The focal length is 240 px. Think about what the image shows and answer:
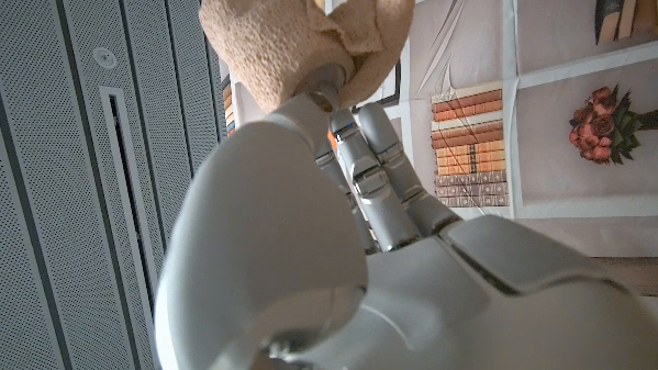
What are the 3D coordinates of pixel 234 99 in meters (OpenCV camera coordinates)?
(-0.256, -0.212, 0.662)

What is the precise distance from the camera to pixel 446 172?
437 millimetres

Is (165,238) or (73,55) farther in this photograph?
(165,238)

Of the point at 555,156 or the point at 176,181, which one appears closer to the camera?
the point at 555,156

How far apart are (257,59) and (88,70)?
1.304 m

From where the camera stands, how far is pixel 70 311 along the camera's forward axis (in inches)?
35.27

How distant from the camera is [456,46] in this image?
0.409 metres

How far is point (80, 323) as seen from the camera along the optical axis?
3.022ft

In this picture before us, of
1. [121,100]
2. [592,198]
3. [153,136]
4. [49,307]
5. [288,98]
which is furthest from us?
[153,136]

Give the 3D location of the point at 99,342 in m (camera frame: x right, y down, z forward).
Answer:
(-0.942, 0.593, 0.970)

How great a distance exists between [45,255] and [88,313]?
0.864 ft

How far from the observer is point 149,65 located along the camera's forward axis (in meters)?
1.156

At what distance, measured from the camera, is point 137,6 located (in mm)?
1116

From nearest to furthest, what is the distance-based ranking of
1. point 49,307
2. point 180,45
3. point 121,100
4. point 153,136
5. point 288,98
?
point 288,98
point 49,307
point 121,100
point 153,136
point 180,45

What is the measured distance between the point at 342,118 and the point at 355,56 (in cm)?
2.8

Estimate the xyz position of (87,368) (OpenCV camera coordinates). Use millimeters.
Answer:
(-958, 669, 935)

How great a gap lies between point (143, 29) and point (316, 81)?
1.469m

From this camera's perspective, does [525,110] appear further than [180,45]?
No

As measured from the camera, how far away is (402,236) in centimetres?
10.6

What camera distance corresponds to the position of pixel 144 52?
1.137 m

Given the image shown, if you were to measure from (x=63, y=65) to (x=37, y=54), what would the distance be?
0.062m

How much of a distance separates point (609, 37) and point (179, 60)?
154.7 cm

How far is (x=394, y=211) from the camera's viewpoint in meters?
0.112
